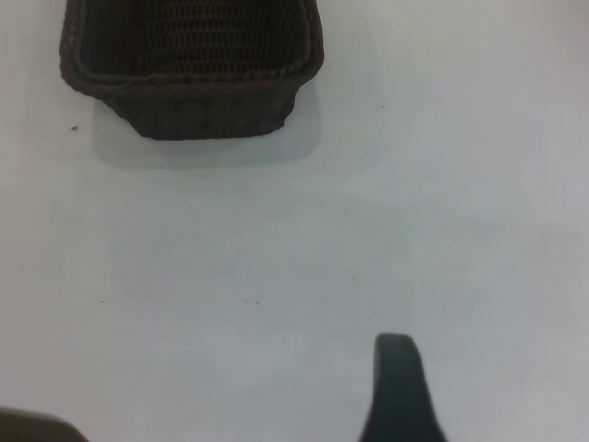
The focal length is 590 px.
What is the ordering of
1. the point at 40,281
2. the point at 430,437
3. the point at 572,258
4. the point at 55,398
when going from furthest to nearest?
the point at 572,258
the point at 40,281
the point at 55,398
the point at 430,437

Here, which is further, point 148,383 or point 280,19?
point 280,19

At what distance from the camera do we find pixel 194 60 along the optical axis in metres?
0.57

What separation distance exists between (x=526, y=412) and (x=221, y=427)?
21.5cm

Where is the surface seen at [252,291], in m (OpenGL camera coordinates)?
(-0.033, -0.055, -0.459)

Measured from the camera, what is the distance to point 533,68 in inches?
23.77

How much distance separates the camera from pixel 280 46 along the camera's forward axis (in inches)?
21.75

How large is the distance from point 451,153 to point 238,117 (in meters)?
0.20

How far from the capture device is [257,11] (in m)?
0.61

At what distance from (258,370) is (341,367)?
0.06 m

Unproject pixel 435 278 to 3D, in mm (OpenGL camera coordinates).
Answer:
(112, -46, -474)

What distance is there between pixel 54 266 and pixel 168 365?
0.401 feet

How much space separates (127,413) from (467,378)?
0.796ft

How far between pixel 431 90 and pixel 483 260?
18.6 centimetres

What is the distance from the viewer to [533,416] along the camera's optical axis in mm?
422

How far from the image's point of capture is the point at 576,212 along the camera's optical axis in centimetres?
51.6

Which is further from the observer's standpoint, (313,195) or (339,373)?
(313,195)

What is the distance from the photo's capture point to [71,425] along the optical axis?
402 millimetres

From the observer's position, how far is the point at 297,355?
1.426 feet

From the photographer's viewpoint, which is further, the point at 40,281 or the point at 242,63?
the point at 242,63

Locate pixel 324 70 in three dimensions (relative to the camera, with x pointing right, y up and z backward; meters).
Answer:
(0.029, 0.148, -0.586)

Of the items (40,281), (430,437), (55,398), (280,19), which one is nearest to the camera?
(430,437)

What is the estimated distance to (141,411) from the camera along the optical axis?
1.340ft
